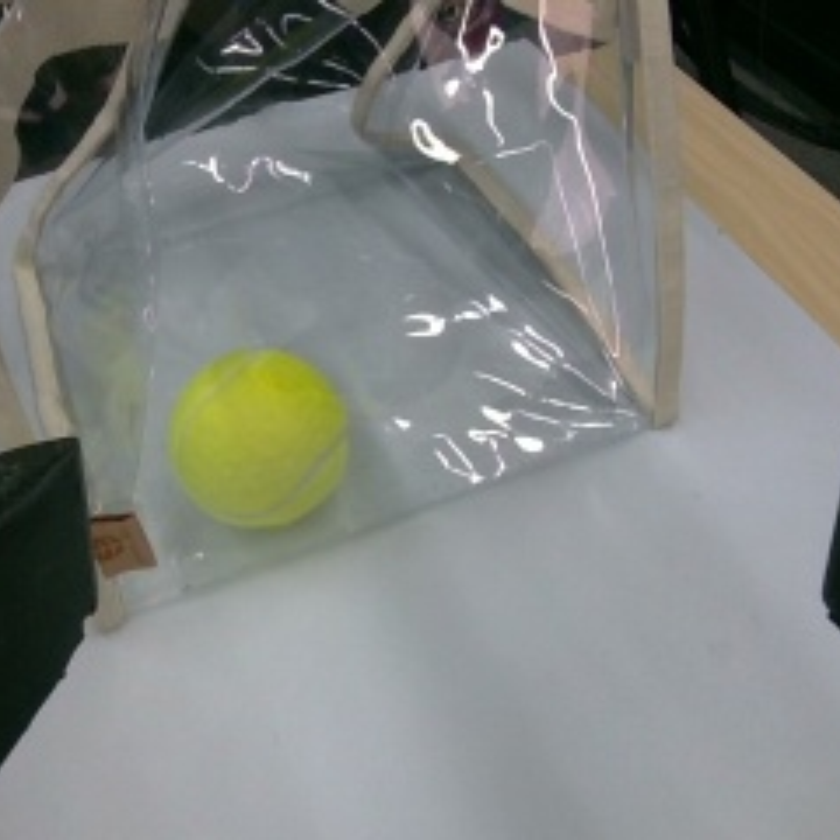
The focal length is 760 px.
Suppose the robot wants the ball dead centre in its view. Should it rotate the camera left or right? left
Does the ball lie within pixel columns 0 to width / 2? yes
